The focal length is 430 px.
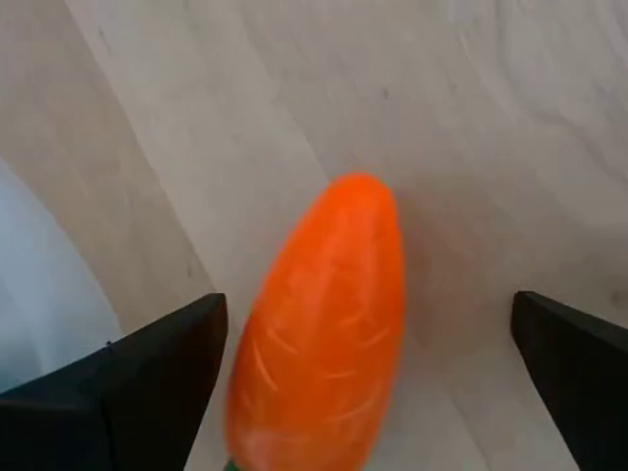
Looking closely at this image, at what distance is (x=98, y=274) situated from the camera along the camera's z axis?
5.39 inches

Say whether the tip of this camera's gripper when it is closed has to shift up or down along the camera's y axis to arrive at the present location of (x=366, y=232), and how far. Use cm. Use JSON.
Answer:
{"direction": "up", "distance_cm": 2.0}

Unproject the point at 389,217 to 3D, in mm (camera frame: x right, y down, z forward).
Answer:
(16, -4, 92)

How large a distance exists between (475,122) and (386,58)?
0.029 m

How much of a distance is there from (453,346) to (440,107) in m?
0.062

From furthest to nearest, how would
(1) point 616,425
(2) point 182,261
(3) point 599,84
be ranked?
1. (2) point 182,261
2. (3) point 599,84
3. (1) point 616,425

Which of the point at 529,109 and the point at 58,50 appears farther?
the point at 58,50

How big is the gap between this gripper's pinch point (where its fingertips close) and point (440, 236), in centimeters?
2.6

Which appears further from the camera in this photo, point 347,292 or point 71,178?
point 71,178

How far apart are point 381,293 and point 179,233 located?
6.8cm

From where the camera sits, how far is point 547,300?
9.6cm

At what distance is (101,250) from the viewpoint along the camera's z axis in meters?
0.136

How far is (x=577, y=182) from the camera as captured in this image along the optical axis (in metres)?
0.100

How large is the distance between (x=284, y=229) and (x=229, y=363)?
0.143 ft

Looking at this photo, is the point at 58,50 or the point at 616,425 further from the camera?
the point at 58,50

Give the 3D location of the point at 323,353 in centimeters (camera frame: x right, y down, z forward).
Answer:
(0.2, 2.5, 8.8)

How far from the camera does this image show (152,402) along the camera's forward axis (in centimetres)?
7.0

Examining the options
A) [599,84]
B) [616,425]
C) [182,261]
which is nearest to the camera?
[616,425]

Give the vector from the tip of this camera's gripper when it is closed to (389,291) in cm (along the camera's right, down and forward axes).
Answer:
(0.2, -0.7, -1.7)

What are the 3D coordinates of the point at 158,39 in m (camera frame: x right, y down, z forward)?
(-0.046, -0.058, 0.127)

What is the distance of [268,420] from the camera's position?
8.9 cm

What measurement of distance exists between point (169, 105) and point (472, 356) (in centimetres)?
11.2

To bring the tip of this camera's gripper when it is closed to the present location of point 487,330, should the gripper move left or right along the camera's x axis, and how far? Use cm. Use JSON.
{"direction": "right", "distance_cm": 3.0}

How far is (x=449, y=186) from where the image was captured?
0.354 ft

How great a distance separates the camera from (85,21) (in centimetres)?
13.3

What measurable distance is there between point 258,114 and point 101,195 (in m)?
0.058

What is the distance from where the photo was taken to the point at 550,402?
0.088 meters
